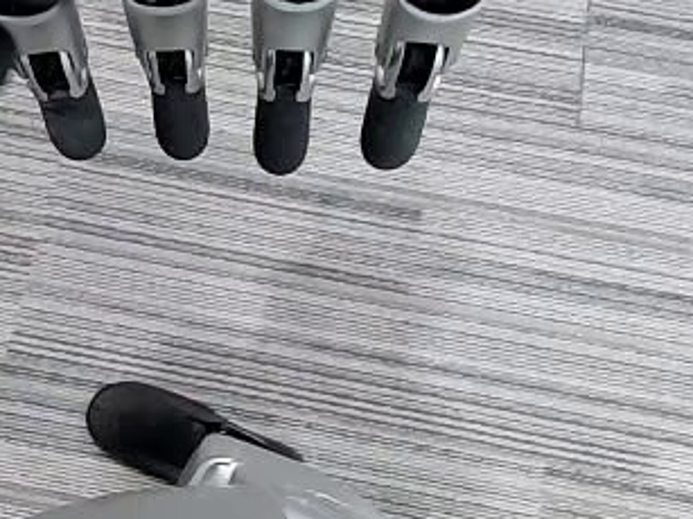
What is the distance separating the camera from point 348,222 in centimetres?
61.5

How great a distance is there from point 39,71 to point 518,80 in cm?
58.3

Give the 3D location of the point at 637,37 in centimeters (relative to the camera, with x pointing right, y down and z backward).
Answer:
(25.4, -19.6, -71.4)

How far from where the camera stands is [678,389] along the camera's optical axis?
2.030 feet

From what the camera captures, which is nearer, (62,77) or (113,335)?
(62,77)

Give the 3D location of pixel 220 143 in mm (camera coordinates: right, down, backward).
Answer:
(-110, -101, -617)

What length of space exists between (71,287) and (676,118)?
0.543 metres

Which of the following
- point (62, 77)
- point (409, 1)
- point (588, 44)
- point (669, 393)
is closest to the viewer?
point (409, 1)

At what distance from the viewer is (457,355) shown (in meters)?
0.596

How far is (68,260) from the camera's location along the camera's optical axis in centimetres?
56.5

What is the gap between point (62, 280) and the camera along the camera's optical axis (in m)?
0.559

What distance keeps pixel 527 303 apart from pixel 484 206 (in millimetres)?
89

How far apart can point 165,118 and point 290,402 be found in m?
0.413

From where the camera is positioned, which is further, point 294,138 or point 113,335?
point 113,335

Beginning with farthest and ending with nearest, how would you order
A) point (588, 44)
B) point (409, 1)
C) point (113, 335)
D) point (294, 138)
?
point (588, 44)
point (113, 335)
point (294, 138)
point (409, 1)

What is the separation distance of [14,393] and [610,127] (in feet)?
1.817

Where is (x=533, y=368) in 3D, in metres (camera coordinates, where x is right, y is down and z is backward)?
(0.148, 0.090, -0.604)

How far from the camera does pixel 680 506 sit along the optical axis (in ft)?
1.936

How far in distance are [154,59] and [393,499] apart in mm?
463

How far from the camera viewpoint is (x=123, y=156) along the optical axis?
0.599 meters

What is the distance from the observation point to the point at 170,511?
0.210m

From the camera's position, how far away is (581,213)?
65.2cm

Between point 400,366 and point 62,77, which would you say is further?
point 400,366
